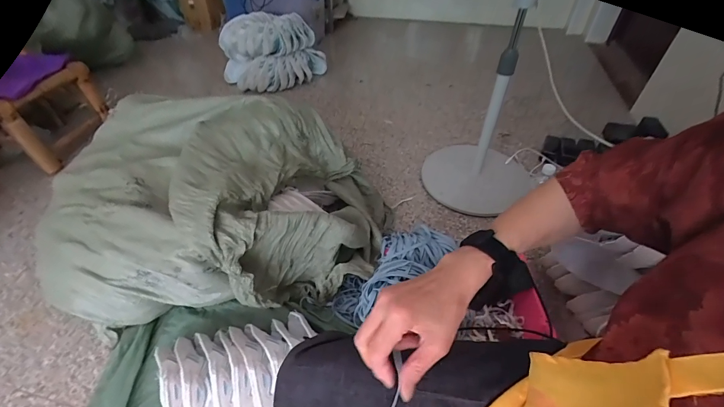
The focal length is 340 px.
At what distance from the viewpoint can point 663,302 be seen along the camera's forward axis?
0.236m

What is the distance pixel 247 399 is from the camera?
2.106 feet

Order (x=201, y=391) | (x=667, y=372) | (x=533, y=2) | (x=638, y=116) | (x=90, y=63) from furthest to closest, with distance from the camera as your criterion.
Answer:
(x=638, y=116)
(x=90, y=63)
(x=533, y=2)
(x=201, y=391)
(x=667, y=372)

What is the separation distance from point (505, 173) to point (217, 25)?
2057 millimetres

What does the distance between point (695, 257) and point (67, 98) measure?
1.998 metres

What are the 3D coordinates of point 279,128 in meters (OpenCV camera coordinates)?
(-0.230, -0.210, 0.936)

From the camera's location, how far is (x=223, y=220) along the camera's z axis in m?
0.696

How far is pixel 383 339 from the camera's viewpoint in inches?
12.81

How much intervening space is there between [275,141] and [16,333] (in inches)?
31.99

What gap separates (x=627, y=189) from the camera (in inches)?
12.98

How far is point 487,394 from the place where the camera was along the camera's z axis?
13.68 inches

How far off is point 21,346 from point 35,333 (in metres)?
0.035

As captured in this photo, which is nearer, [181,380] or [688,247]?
[688,247]

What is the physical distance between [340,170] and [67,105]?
1.321 metres

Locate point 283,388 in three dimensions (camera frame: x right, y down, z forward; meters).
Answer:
(-0.087, 0.206, 0.373)

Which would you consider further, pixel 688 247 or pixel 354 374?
pixel 354 374

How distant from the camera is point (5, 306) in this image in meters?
0.906

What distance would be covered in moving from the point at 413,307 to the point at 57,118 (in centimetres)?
186.7

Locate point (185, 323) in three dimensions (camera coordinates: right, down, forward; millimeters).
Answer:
(-449, 306, 854)

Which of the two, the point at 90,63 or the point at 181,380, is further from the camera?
the point at 90,63

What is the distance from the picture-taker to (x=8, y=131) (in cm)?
113.0

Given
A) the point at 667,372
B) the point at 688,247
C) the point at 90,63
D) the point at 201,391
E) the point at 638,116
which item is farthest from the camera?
the point at 638,116

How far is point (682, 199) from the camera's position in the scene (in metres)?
0.264
